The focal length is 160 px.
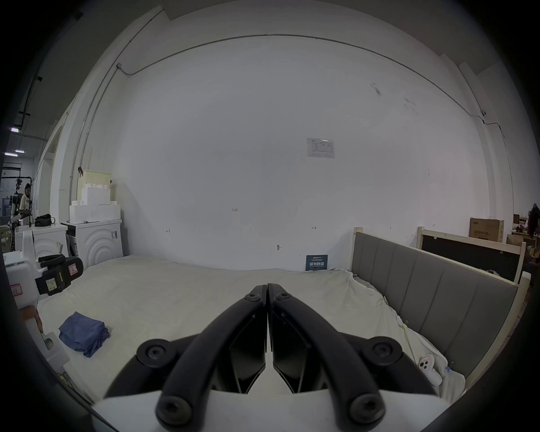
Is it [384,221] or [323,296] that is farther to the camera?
[384,221]

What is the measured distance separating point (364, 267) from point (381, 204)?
640mm

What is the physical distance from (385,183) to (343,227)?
1.915 ft

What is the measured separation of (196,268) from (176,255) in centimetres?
31.2

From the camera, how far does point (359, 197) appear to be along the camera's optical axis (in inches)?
46.66

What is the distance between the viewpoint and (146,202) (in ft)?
4.120

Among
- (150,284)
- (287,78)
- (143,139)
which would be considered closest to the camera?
(150,284)

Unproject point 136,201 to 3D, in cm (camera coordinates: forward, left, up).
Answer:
(126.3, 137.9, 15.4)

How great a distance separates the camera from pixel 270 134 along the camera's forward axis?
1.186 m

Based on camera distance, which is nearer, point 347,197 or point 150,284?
point 150,284

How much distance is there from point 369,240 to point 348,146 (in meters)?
0.798

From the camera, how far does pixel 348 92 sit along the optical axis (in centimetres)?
113.5

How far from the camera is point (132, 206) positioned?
4.163 feet

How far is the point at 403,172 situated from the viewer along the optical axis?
114.9 centimetres

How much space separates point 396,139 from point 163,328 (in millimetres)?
2171

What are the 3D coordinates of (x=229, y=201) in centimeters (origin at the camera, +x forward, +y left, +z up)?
(122.4, 31.9, 11.7)

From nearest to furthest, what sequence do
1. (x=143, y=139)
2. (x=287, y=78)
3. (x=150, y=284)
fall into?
(x=150, y=284), (x=287, y=78), (x=143, y=139)

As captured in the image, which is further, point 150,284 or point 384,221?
point 384,221

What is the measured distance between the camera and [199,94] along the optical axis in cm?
118.3

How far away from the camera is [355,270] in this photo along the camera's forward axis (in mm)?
1007

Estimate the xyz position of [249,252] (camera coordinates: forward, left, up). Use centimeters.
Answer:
(123.3, 16.4, -28.1)

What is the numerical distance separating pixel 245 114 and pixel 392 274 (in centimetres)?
153.0

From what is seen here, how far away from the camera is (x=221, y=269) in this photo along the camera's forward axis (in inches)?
45.84
